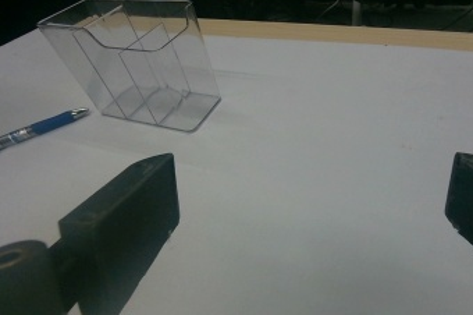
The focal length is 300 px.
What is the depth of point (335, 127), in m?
0.271
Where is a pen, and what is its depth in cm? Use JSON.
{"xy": [20, 135], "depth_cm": 30.5}
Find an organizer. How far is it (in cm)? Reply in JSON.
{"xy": [124, 39], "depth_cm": 30.1}
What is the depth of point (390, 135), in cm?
25.6
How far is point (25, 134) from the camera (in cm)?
30.6
